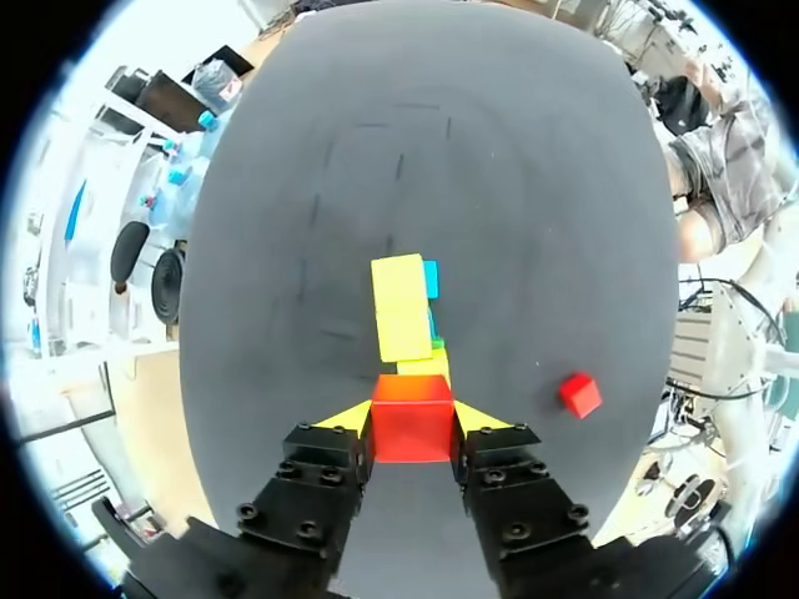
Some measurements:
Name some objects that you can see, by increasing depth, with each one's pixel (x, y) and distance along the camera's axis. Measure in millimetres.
1. yellow block: [470, 418]; 91 mm
2. yellow block: [353, 418]; 92 mm
3. yellow block: [438, 363]; 152 mm
4. yellow block: [402, 335]; 153 mm
5. yellow block: [398, 281]; 153 mm
6. blue block: [431, 272]; 210 mm

